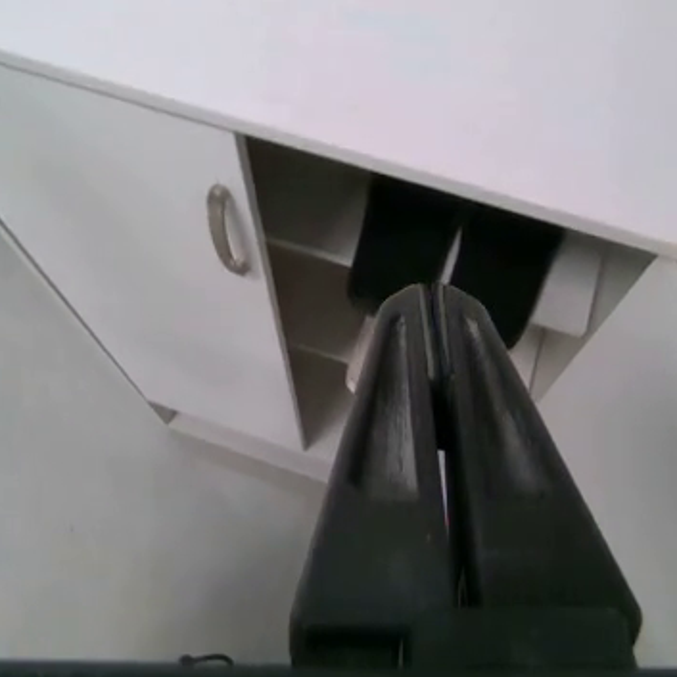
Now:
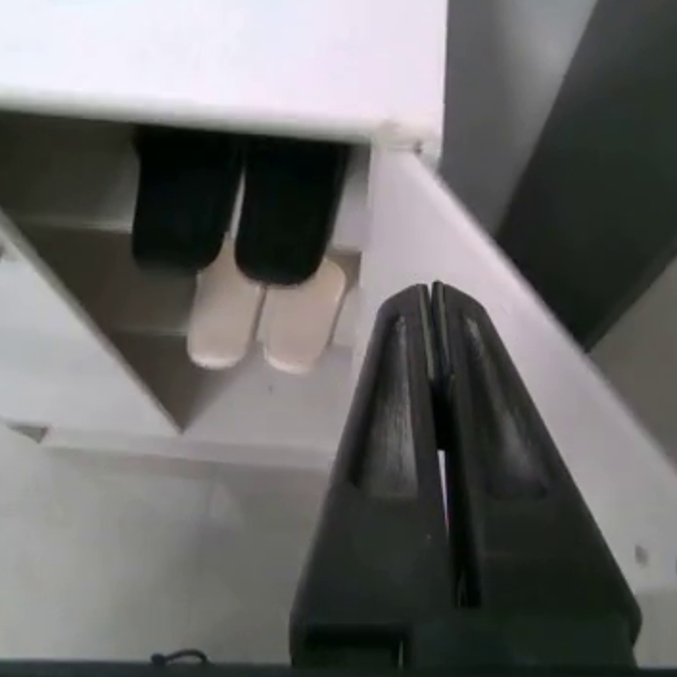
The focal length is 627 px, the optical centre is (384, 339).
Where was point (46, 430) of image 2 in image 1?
[176, 414]
